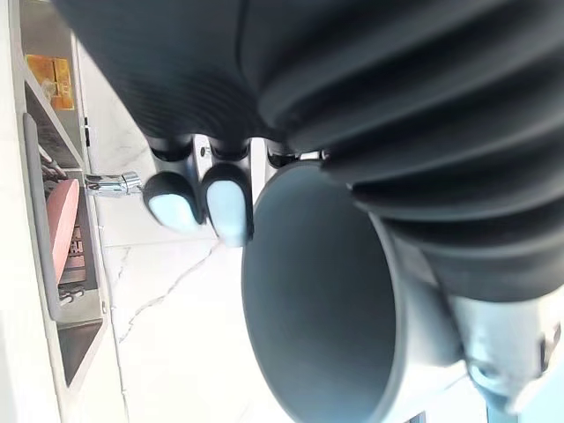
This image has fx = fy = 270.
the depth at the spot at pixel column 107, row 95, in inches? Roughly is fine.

Roughly 25 inches.

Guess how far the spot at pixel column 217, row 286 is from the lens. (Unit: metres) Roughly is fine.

Roughly 0.74 metres.

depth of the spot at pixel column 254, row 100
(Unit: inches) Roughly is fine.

Roughly 3 inches.

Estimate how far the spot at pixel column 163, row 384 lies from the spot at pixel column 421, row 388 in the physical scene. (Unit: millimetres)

Roughly 801 millimetres.

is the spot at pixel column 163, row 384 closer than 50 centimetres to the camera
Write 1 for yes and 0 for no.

0

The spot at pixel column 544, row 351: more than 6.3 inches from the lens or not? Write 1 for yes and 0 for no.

0

